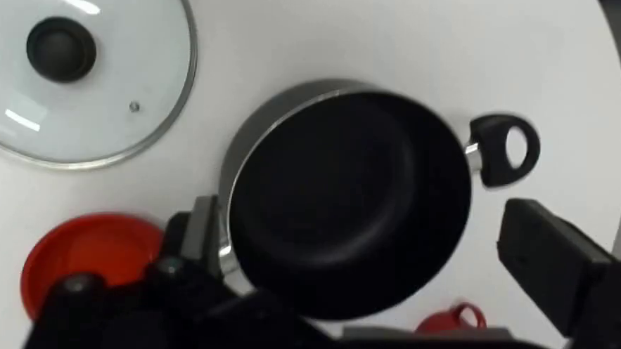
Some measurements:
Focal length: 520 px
the surface at (x=178, y=130) range from camera	52.9 centimeters.
the surface at (x=460, y=117) depth (from camera)	61.4 centimeters.
the surface at (x=101, y=141) z distance from camera	50.9 centimeters.
viewer distance to the surface at (x=478, y=267)	69.4 centimeters.
estimated depth of the surface at (x=376, y=161)	58.6 centimeters.
far object the surface at (x=419, y=97) vs the surface at (x=160, y=50)	The surface at (x=419, y=97).
direct distance the surface at (x=376, y=161)–the surface at (x=419, y=97)	8.8 centimeters.
estimated 3D distance, the surface at (x=478, y=267) to the surface at (x=160, y=50)	47.9 centimeters.
